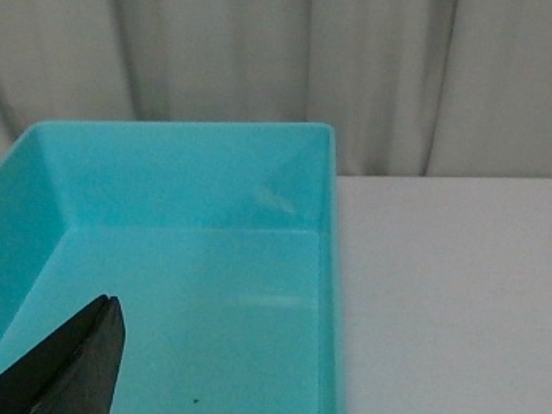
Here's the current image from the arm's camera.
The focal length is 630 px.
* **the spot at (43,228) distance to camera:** 524 mm
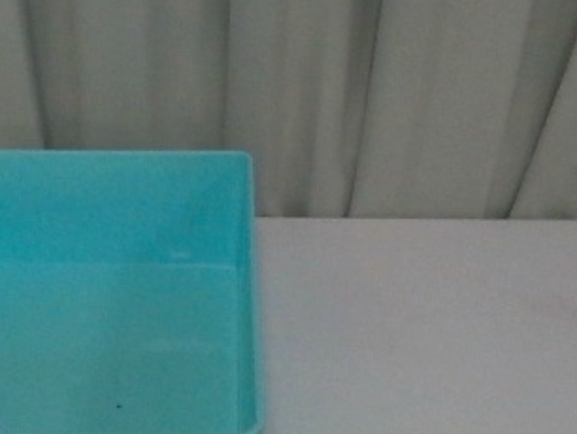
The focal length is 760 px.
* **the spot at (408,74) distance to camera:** 607 mm
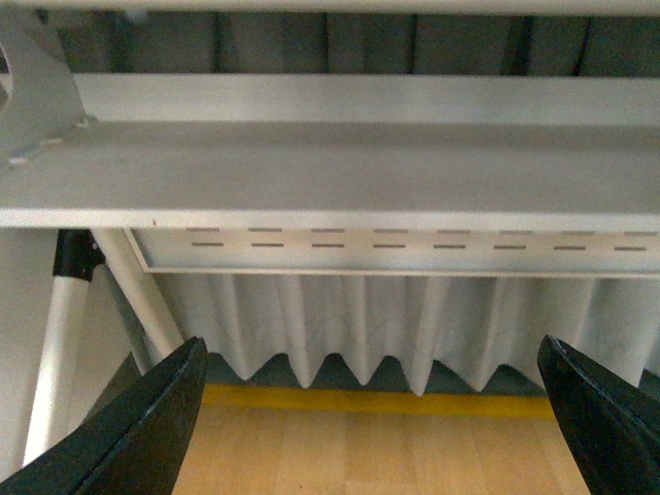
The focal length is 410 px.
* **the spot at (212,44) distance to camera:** 534 mm
